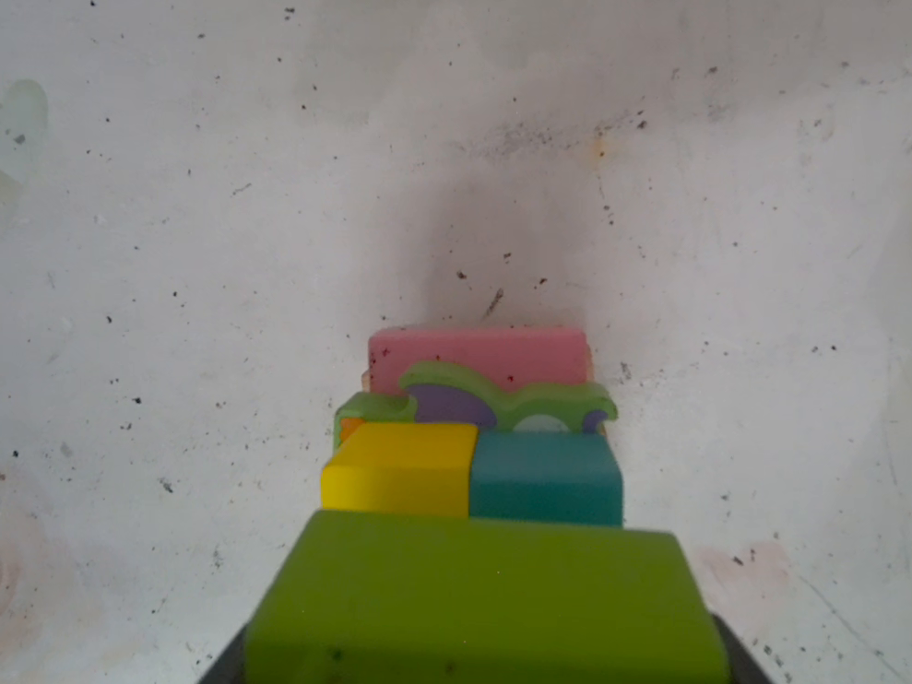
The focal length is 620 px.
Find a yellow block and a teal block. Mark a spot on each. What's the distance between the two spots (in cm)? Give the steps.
Yellow block: at (402, 466), depth ≈ 12.3 cm
Teal block: at (543, 478), depth ≈ 12.2 cm
Difference across the image ≈ 2.8 cm
Depth difference = 12.3 − 12.2 = 0.1 cm
Straight-line distance = √(difference across the image² + depth difference²) = √(2.8² + 0.1²) = 2.8 cm
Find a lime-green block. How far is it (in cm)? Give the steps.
Location: (489, 666)
Opposite edges: (245, 664), (726, 664)
Size in pixels = 726 − 245 = 481 px
Actual size ≈ 5.9 cm
Depth = focal length × actual size / size in pixels = 620 × 5.9 / 481 = 7.6 cm
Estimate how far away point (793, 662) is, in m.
0.214
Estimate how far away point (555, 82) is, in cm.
20.5
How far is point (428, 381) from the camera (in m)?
0.152
